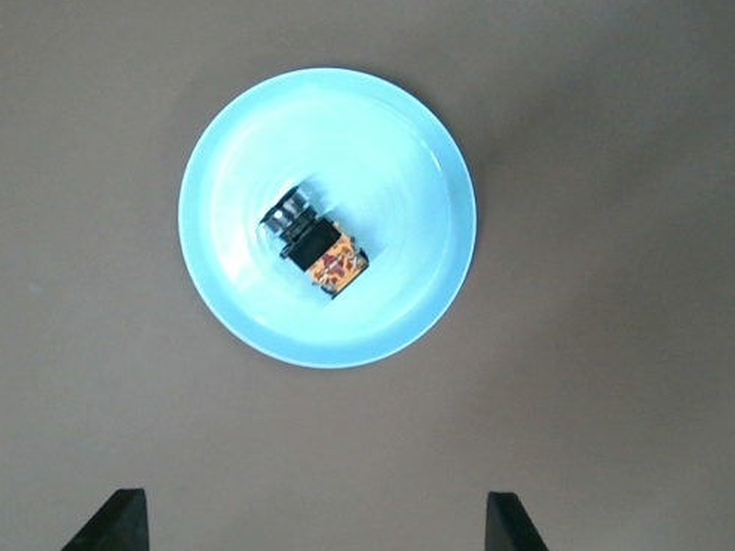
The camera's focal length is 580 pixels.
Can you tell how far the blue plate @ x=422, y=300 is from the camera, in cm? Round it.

38cm

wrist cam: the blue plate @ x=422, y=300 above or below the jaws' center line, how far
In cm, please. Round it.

up by 5cm

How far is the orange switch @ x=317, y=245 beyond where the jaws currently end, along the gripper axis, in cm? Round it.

19cm

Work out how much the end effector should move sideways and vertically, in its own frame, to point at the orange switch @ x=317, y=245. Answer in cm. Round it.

left by 1cm; up by 8cm

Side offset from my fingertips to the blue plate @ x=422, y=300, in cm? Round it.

right by 6cm

